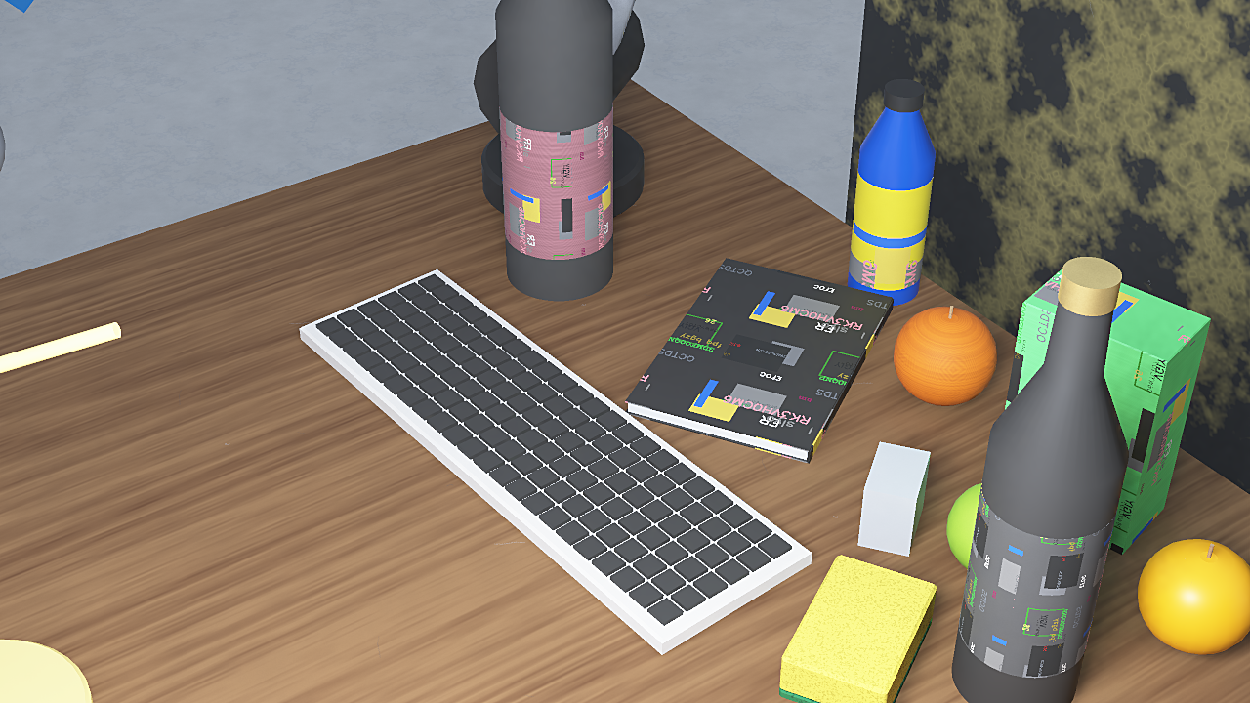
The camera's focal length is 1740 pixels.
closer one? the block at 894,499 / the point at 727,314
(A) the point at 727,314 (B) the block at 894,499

(B) the block at 894,499

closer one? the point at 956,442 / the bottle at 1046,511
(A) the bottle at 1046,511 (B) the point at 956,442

(A) the bottle at 1046,511

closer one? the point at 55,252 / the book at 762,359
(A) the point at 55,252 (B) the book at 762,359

(B) the book at 762,359

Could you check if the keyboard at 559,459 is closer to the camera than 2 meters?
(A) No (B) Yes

(B) Yes

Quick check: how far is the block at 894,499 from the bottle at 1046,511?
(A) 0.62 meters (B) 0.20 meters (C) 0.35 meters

(B) 0.20 meters

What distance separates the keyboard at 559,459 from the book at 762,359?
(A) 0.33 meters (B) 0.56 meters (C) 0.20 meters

(C) 0.20 meters

